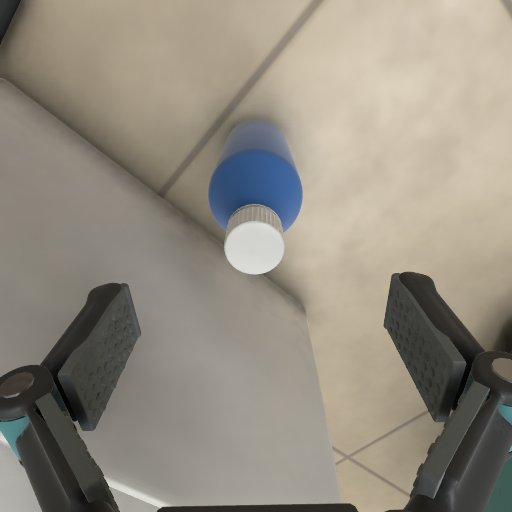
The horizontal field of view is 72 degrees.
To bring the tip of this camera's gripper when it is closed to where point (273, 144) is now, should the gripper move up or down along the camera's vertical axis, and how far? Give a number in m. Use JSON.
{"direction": "up", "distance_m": 0.091}

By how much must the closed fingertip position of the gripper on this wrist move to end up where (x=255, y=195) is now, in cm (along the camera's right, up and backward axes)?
(-0.2, 5.0, -5.0)

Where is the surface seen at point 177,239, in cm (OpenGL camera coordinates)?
(-7.1, 1.5, -31.8)

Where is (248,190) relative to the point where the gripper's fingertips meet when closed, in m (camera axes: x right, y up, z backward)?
(-0.005, 0.053, -0.052)

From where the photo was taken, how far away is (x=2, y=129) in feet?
0.83

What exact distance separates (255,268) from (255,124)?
6.60 inches

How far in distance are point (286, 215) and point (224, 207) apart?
0.116ft

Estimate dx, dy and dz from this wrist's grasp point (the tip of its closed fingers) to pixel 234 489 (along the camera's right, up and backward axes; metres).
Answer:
(-0.013, -0.103, -0.047)

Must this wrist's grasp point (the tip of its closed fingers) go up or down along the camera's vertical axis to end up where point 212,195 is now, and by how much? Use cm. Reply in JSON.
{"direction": "up", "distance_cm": 5.4}

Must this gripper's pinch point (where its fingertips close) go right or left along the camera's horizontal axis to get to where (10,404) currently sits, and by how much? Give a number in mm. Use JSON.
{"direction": "left", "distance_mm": 60}

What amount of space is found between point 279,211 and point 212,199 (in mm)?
45

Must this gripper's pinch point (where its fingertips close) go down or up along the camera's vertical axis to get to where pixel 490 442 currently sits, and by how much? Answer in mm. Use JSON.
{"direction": "down", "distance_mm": 23}

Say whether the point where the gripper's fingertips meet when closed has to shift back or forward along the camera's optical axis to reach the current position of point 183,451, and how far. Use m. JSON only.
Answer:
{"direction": "forward", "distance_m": 0.042}

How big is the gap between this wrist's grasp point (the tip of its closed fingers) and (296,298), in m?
0.29

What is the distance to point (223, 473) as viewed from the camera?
0.18 meters

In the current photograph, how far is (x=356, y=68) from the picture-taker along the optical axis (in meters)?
0.30

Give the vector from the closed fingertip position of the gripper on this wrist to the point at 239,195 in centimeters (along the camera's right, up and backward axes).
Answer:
(-1.0, 5.1, -5.3)

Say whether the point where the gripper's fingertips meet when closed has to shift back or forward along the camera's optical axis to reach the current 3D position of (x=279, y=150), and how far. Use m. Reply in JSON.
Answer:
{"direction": "forward", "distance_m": 0.087}

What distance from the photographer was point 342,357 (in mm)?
463

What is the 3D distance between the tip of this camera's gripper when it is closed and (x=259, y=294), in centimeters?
22.3
